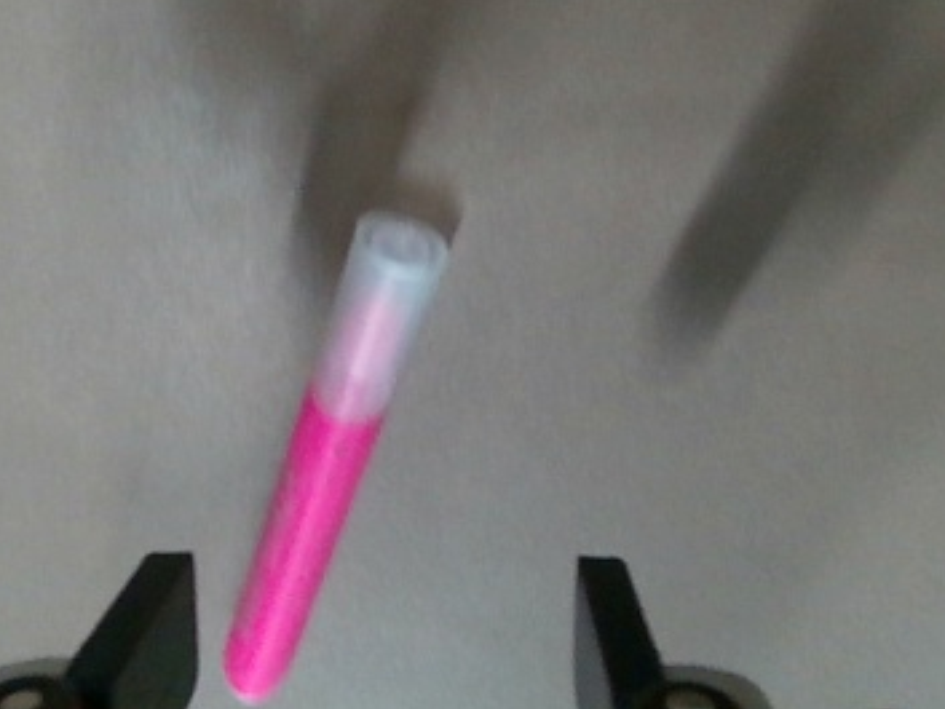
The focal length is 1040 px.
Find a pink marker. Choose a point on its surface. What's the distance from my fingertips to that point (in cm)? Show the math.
Where the fingertips would meet: pixel (381, 647), depth ~ 16.4 cm
Pink marker: pixel (394, 268), depth ~ 16.5 cm
Forward = object depth - fingertip depth = 16.5 - 16.4 = 0.1 cm
Right of the fingertips ~ 0.2 cm
Down from the fingertips ~ -6.0 cm
Straight-line distance = sqrt(forward**2 + right**2 + down**2) = sqrt(0.1**2 + 0.2**2 + (-6.0)**2) = 6.0 cm
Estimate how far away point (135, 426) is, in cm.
20.7
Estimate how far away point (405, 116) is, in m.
0.161
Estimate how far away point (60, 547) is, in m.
0.231
